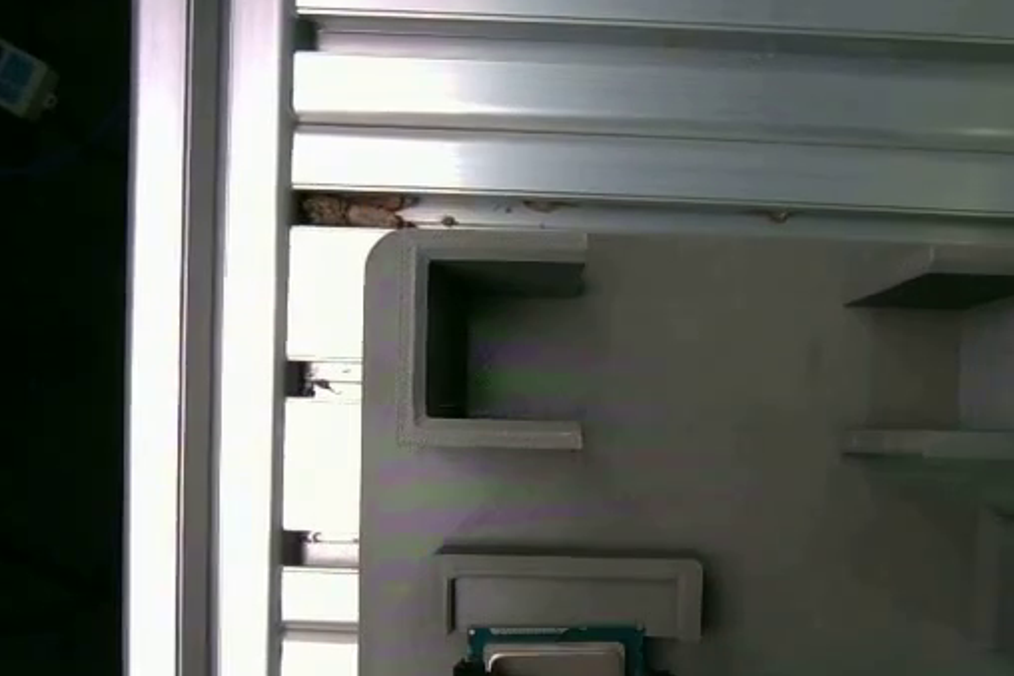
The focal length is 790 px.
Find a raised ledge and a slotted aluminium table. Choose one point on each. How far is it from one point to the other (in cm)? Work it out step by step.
Raised ledge: pixel (571, 593), depth ≈ 17.0 cm
Slotted aluminium table: pixel (699, 100), depth ≈ 18.2 cm
Difference in the image plane ≈ 11.6 cm
Depth difference = 18.2 - 17.0 = 1.2 cm
Total distance = √(difference in the image plane² + depth difference²) = √(11.6² + 1.2²) = 11.7 cm
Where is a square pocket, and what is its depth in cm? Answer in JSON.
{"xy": [502, 345], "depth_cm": 17.7}
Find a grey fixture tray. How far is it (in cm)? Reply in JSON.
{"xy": [781, 555], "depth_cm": 17.9}
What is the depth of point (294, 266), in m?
0.18
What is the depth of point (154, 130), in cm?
18.1
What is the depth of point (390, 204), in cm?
18.8
